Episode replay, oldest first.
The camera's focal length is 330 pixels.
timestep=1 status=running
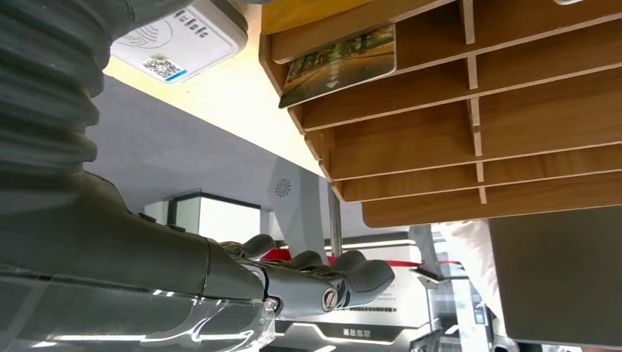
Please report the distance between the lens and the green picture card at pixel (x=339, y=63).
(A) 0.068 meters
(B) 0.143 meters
B
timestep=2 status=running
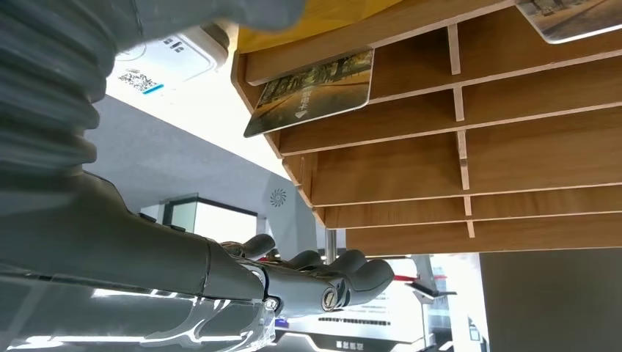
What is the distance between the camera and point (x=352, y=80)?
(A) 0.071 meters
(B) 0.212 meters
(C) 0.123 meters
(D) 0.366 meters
C
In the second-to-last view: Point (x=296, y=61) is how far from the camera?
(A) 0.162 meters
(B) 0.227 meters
A
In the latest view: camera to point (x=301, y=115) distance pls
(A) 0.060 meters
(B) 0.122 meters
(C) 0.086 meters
B
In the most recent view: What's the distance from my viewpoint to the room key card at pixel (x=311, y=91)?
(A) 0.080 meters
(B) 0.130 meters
B
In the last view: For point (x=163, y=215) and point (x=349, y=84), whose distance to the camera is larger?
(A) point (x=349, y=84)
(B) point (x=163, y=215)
B
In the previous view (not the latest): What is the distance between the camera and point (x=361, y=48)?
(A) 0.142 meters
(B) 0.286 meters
A
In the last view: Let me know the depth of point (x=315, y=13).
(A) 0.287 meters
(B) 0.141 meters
B
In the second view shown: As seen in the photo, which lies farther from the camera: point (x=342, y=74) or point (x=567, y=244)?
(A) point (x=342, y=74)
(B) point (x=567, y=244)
B
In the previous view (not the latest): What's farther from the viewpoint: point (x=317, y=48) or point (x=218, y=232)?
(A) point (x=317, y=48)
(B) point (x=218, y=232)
B
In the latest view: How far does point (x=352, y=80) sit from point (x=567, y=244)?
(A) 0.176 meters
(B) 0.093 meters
A
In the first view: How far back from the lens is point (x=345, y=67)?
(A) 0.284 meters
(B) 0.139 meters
B
